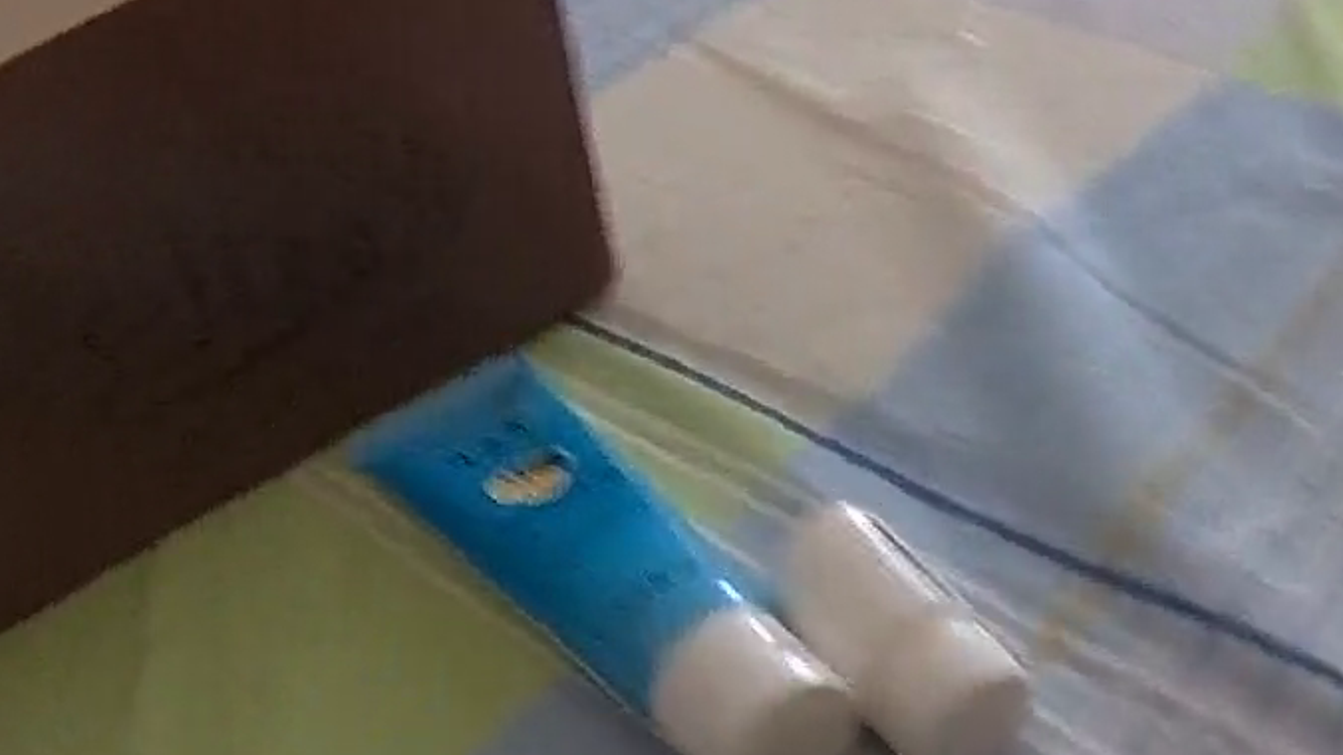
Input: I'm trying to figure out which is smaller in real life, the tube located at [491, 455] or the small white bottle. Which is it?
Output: the small white bottle
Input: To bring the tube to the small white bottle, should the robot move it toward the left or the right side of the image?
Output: right
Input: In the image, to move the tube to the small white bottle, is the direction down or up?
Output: down
